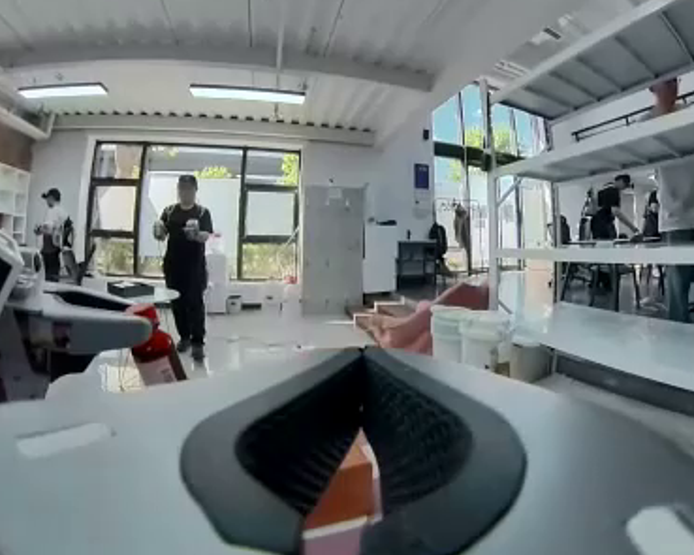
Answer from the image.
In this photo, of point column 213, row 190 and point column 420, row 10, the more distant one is point column 213, row 190.
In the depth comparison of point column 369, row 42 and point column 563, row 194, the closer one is point column 369, row 42.
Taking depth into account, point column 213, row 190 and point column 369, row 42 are 3.11 metres apart.
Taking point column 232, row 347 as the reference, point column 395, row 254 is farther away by 1.22 metres.
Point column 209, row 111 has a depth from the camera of 3.31 metres.
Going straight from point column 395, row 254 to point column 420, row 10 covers 3.02 metres.
